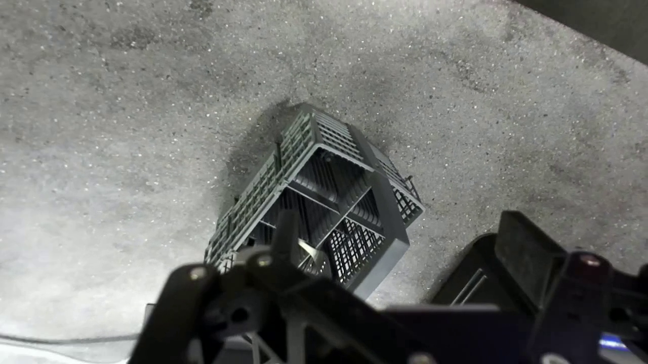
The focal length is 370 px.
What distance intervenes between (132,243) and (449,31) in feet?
1.61

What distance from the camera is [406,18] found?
1.329ft

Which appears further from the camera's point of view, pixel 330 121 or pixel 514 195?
pixel 514 195

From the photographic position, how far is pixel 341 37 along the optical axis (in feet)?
1.33

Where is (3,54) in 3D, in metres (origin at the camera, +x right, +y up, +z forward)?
(-0.317, 0.126, 0.365)

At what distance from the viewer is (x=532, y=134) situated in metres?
0.52

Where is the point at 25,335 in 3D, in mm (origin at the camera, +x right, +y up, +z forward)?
(-475, -241, 586)

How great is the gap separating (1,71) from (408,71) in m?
0.43

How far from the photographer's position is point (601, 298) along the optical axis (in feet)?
0.30

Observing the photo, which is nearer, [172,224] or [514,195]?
[172,224]

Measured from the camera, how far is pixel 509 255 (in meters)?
0.15

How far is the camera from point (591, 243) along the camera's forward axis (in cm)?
66.5

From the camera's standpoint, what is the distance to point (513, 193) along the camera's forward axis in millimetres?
570

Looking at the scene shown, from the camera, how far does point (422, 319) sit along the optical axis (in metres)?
0.09

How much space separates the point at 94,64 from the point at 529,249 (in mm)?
424

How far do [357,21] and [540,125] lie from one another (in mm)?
299

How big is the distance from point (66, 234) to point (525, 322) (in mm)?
561

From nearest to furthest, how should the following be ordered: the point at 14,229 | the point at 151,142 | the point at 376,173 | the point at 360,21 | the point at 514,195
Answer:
1. the point at 376,173
2. the point at 360,21
3. the point at 151,142
4. the point at 14,229
5. the point at 514,195

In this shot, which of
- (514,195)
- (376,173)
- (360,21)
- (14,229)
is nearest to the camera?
(376,173)

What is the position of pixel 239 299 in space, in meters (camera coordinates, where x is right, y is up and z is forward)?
(-0.026, -0.035, 0.112)

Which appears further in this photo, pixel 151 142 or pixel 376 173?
pixel 151 142

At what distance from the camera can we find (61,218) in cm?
47.6

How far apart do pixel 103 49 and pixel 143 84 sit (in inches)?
1.87
